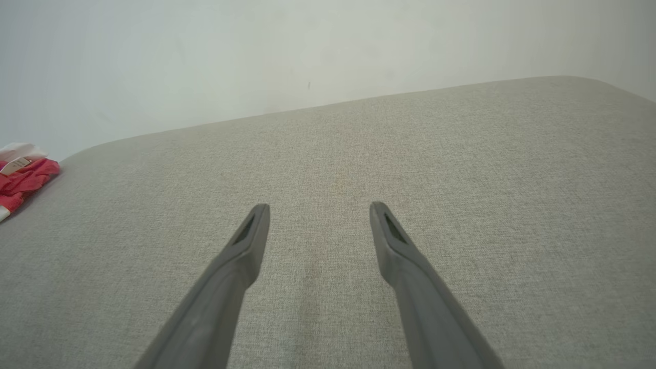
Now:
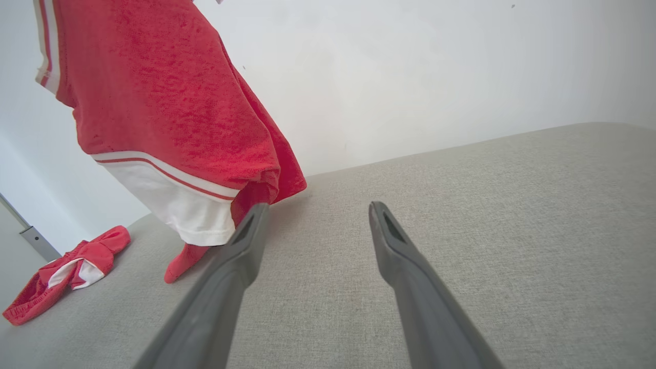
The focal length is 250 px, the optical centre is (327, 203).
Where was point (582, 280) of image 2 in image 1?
[535, 224]
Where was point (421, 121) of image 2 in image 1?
[393, 61]
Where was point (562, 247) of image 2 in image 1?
[519, 190]
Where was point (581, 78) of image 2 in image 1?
[561, 29]
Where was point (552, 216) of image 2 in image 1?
[513, 159]
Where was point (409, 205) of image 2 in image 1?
[365, 143]
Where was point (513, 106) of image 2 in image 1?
[489, 53]
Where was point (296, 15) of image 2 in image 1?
out of view
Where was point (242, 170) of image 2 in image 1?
moved
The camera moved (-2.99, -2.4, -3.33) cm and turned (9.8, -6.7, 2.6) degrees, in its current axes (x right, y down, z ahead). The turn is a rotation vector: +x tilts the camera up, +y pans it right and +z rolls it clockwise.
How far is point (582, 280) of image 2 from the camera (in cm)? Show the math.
In image 1: (535, 224)
Lens distortion: too large to triangulate
Depth: about 18.1 cm
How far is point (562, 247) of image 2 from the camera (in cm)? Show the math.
In image 1: (519, 190)
Lens distortion: too large to triangulate
Depth: about 20.6 cm
